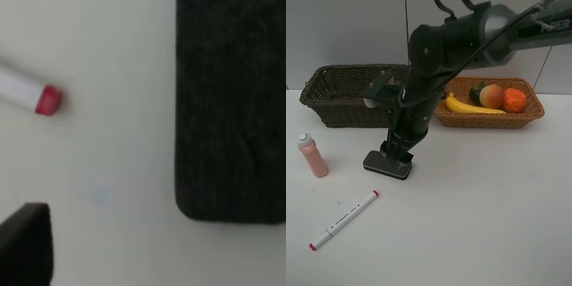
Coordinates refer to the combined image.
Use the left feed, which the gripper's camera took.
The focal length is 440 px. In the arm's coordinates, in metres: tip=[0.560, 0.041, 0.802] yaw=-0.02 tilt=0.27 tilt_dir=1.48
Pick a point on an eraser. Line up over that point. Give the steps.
Eraser: at (239, 81)
Spot straight below the gripper: (179, 164)
Gap right in the picture: about 0.024 m
Gap up in the picture: about 0.034 m
Picture right, in the arm's axes = (cos(yaw), sin(yaw)) = (cos(-0.02), sin(-0.02)) = (1.000, -0.020)
Picture up, in the arm's axes = (-sin(yaw), cos(yaw)) = (0.020, 1.000)
Move = gap right * picture right + gap up * picture up = 0.024 * (1.000, -0.020) + 0.034 * (0.020, 1.000) = (0.025, 0.034) m
Target = tip + move = (0.560, 0.041) + (0.025, 0.034) = (0.585, 0.075) m
Length of the move = sqrt(0.025^2 + 0.034^2) = 0.042 m
Already lined up (within 0.02 m)? 0.042 >= 0.02, so no
